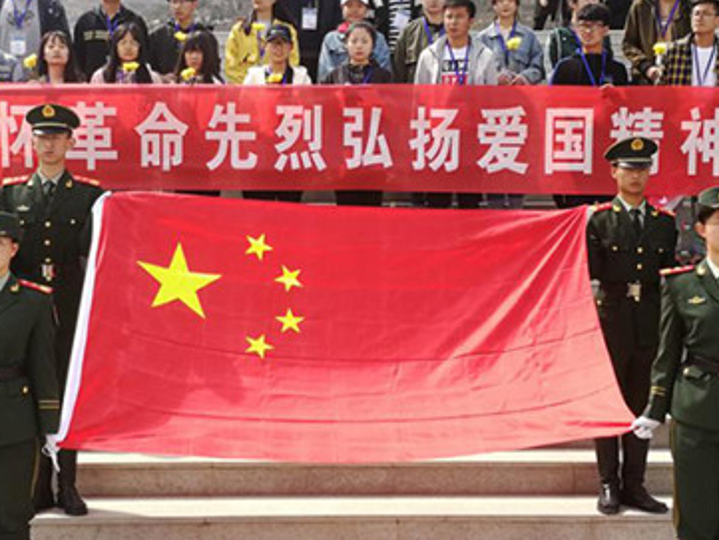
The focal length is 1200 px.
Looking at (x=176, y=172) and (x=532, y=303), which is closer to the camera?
(x=532, y=303)

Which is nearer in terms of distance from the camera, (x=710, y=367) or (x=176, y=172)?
(x=710, y=367)

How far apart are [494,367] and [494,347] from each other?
0.12 meters

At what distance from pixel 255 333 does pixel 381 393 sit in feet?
2.36

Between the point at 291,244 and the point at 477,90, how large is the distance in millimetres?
1861

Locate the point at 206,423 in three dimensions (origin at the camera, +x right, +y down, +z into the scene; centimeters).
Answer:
(-73, 73, 568)

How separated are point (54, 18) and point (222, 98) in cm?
185

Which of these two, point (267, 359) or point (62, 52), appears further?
point (62, 52)

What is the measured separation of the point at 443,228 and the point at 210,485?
1.92m

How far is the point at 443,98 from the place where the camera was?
7509mm

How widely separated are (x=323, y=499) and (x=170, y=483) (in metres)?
0.86

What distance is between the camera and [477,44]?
8.01m

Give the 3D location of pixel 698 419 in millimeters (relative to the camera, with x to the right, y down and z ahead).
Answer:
(1467, 646, 5243)

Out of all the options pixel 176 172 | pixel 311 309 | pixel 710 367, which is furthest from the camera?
pixel 176 172

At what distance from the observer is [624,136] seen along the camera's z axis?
7.43 meters

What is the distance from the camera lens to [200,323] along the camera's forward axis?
240 inches

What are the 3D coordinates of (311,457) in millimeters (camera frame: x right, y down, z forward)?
(-221, 859, 5528)

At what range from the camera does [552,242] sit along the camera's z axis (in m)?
6.42

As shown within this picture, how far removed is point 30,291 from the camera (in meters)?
5.34

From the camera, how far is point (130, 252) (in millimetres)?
6168

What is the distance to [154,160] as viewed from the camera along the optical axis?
7.50 m

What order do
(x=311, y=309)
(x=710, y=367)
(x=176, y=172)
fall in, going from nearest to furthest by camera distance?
1. (x=710, y=367)
2. (x=311, y=309)
3. (x=176, y=172)

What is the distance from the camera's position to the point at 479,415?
5836mm
